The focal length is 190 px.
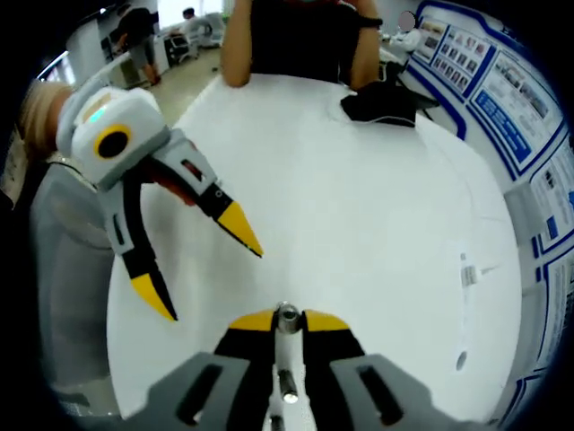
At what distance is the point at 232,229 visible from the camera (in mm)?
137

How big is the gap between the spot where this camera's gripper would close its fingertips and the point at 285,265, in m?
0.090

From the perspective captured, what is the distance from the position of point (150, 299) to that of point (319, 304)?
0.567ft

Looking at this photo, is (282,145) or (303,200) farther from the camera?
(282,145)

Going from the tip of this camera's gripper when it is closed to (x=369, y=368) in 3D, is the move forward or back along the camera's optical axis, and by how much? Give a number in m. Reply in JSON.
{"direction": "back", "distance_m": 0.080}

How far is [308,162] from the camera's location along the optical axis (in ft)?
0.928

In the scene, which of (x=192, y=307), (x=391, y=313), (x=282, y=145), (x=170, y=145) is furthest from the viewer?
(x=282, y=145)

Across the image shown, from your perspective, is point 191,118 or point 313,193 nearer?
point 313,193

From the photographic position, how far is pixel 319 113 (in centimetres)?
34.9

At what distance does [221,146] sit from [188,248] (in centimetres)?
17.1

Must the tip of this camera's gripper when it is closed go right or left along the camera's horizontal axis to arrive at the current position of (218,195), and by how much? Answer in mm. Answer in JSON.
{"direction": "left", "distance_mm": 59}

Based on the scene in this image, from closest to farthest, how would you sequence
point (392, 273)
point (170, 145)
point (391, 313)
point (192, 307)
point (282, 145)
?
point (170, 145) < point (192, 307) < point (391, 313) < point (392, 273) < point (282, 145)

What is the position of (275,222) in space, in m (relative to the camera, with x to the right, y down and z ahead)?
(-0.018, 0.001, 0.235)

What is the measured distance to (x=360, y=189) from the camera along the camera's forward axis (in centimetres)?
27.4

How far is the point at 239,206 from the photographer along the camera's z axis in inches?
5.49

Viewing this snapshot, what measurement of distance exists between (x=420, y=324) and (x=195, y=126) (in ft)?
1.664

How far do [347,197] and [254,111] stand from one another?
0.250 m

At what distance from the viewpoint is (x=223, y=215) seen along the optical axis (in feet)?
0.442

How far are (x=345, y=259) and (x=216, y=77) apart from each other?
22.34 inches

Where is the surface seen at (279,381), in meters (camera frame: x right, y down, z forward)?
(-0.011, 0.165, 0.144)

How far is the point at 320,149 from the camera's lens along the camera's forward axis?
0.299 metres

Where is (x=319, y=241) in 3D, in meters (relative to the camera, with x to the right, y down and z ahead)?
(0.037, 0.025, 0.231)

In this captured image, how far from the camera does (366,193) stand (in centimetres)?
27.2

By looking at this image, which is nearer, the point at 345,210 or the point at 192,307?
the point at 192,307

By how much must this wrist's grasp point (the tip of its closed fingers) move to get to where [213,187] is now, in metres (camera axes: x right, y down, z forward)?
(-0.063, -0.088, 0.010)

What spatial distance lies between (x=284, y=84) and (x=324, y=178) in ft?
1.049

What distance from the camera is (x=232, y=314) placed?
0.183 m
